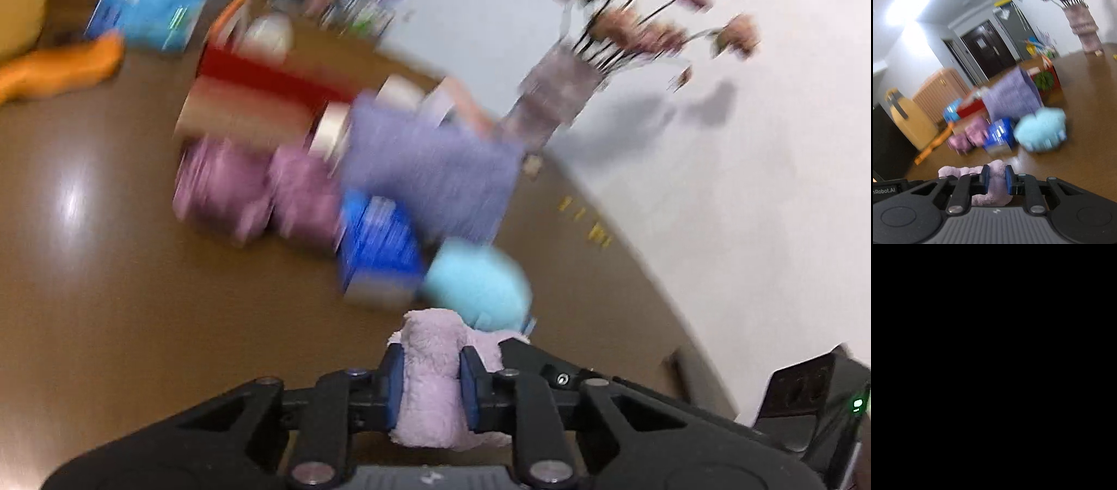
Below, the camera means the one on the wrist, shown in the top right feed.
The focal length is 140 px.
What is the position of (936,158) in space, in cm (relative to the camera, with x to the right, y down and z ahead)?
(-18.7, 11.2, 40.6)

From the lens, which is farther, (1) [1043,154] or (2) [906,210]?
(1) [1043,154]

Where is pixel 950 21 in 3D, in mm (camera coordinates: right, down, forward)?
(-1414, -3278, 3447)

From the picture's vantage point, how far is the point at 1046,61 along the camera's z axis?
1.316 ft

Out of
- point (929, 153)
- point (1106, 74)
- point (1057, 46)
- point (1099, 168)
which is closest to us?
point (1099, 168)

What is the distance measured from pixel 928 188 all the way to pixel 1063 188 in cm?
8.7

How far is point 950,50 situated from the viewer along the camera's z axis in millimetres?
3351

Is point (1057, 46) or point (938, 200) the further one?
point (1057, 46)

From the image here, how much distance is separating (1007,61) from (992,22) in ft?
5.021

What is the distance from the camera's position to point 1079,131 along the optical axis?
0.191 metres

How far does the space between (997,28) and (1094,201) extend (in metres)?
5.006

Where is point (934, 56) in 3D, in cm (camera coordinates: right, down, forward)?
(-126.9, -141.3, 252.3)

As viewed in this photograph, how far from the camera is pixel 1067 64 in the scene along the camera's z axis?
471mm

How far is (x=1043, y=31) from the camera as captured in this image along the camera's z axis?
177.0 cm

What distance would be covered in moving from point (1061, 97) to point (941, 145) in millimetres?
415

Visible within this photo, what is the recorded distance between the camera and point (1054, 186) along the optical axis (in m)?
0.073

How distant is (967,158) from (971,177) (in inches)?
8.64

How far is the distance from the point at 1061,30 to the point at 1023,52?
1.721m

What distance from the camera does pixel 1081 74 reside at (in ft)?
1.113

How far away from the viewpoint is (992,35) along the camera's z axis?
4.066m

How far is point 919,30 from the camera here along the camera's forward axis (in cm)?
225.7

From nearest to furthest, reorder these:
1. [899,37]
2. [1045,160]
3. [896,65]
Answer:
1. [1045,160]
2. [899,37]
3. [896,65]

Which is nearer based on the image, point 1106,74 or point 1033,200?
point 1033,200
